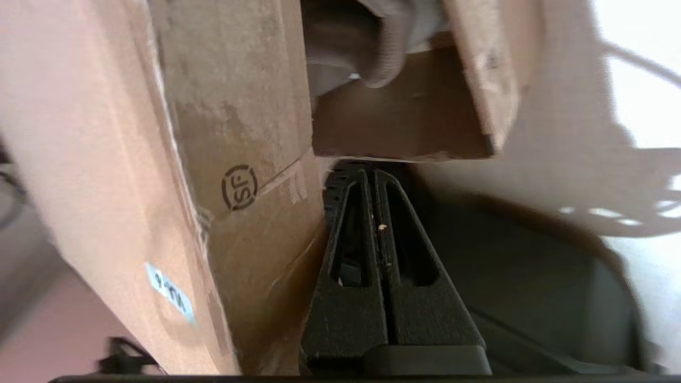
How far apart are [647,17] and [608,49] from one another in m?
0.027

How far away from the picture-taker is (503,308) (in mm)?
311

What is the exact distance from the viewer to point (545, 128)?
1.027ft

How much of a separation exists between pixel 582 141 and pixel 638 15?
11.4 cm

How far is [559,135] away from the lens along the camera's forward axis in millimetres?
311

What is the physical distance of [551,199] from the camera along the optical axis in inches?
14.86

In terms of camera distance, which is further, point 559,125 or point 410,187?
point 410,187

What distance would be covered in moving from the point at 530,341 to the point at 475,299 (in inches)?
2.11

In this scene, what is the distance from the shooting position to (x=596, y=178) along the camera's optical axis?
1.066 ft

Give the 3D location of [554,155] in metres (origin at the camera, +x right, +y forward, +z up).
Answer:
(0.206, 0.331, 0.037)

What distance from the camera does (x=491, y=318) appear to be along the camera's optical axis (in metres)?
0.303

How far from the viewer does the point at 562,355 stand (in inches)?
11.48

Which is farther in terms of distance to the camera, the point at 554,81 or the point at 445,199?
the point at 445,199

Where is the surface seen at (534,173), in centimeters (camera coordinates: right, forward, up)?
(20.3, 36.1, 2.1)

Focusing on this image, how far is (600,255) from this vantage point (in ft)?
1.321

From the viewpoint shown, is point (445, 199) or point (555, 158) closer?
point (555, 158)

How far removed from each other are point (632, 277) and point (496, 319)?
230mm
